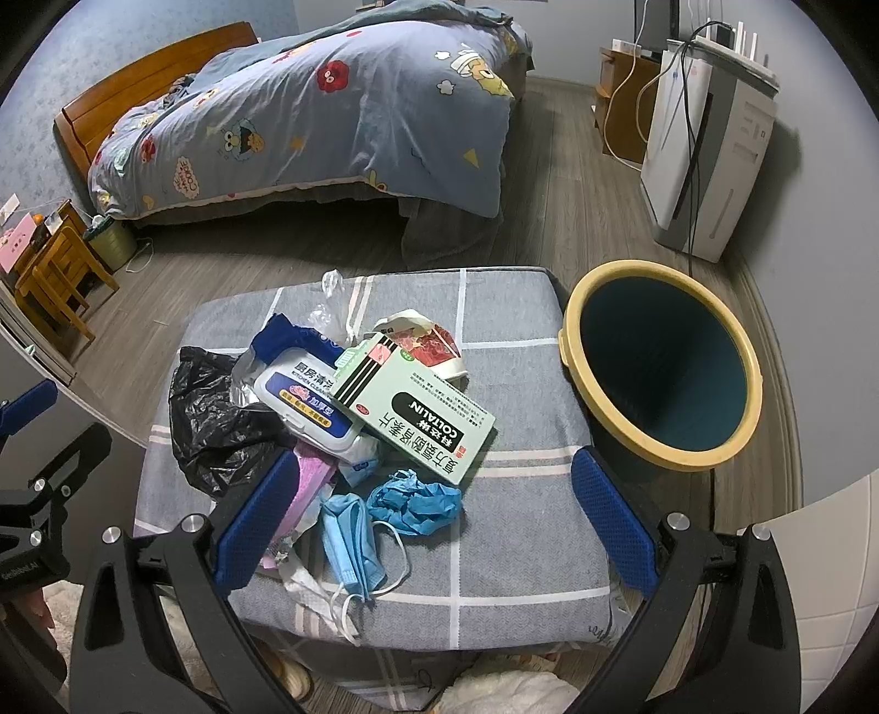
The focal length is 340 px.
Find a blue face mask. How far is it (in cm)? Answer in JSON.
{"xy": [352, 544], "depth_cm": 22.4}
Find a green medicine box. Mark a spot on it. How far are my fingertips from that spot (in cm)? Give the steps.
Where the fingertips would meet: pixel (438, 452), depth ≈ 12.9 cm
Green medicine box: pixel (418, 412), depth ≈ 26.0 cm
Forward = object depth - fingertip depth = 26.0 - 12.9 = 13.1 cm
Right of the fingertips ≈ -1.4 cm
Down from the fingertips ≈ 0.4 cm
Distance = √(forward² + right² + down²) = √(13.1² + (-1.4)² + 0.4²) = 13.2 cm
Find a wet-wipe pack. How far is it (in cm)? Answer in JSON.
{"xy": [313, 401], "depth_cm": 24.9}
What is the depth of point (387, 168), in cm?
55.8
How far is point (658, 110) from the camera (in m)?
0.63
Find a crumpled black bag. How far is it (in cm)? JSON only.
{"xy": [215, 423], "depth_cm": 22.2}
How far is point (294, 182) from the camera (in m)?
0.68
